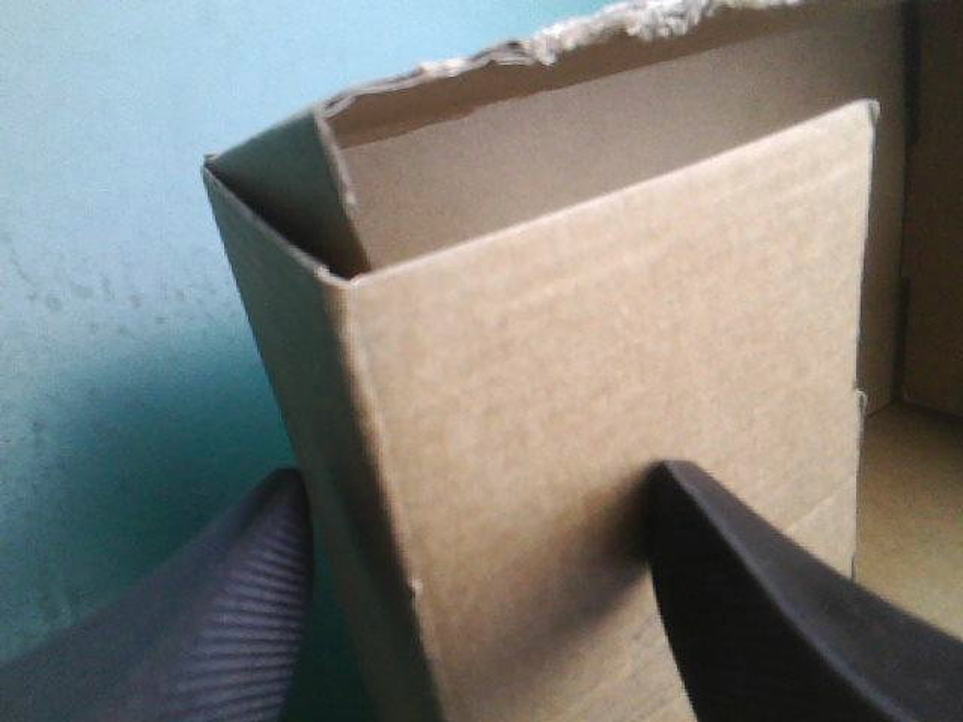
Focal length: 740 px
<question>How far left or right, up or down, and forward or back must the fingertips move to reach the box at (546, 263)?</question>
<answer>right 1 cm, up 4 cm, back 1 cm</answer>
